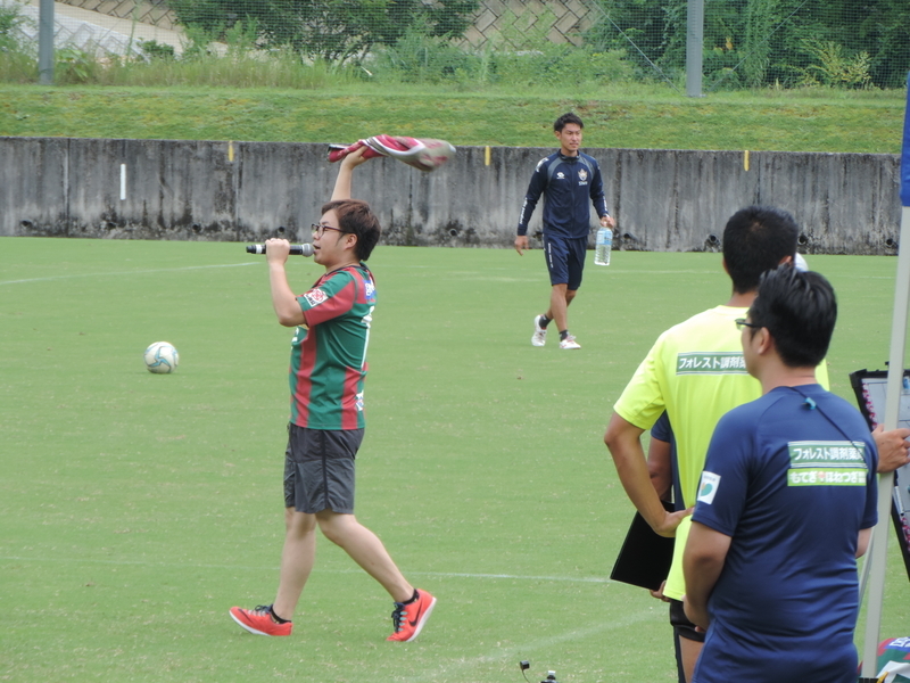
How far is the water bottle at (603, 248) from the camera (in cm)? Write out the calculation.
Edges: (605, 226), (601, 265)
Physical size ≈ 28.3 cm
Size in the image = sqrt((605 - 601)^2 + (265 - 226)^2) = 39 px
Focal length ≈ 9120 px
Distance from the camera = focal length * physical size / size in the image = 9120 * 28.3 / 39 = 6617.8 cm
